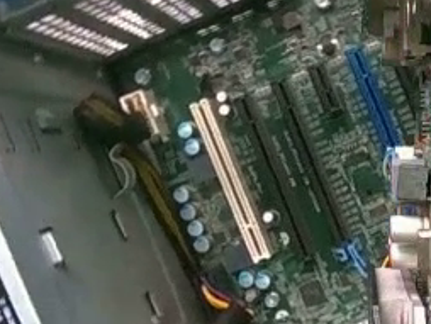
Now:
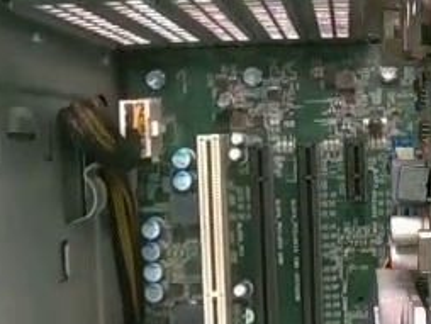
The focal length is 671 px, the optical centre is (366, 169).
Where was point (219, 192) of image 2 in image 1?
[224, 146]
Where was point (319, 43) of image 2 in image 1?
out of view
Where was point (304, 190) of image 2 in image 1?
[290, 120]
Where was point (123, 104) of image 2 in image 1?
[122, 99]
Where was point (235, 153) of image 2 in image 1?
[224, 109]
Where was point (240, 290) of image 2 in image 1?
[268, 217]
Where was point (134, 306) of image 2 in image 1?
[189, 258]
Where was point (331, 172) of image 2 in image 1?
[307, 98]
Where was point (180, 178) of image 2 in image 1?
[189, 145]
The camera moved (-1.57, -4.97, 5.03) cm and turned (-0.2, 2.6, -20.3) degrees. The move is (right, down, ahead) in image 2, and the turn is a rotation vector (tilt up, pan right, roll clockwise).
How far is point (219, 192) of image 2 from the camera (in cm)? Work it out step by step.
Same point in image 1: (224, 146)
Lens distortion: small
With the camera's turn undone = (224, 146) rotated by (0.2, -2.6, 20.3) degrees = (210, 90)
Parallax in y = 90 − 192 = -102 px
Pixels from centre = 90 − 169 = -79 px
Depth = (focal length × move down − pixels from centre × move ahead) ÷ parallax = (671 × (-4.97) − (-79) × 5.03) ÷ (-102) = (-3334.87 − (-397.37)) ÷ (-102) = -2937.5 ÷ (-102) = 28.8 cm
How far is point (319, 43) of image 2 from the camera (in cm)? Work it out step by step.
Same point in image 1: out of view, so can't triangulate
Depth ≈ 29.0 cm
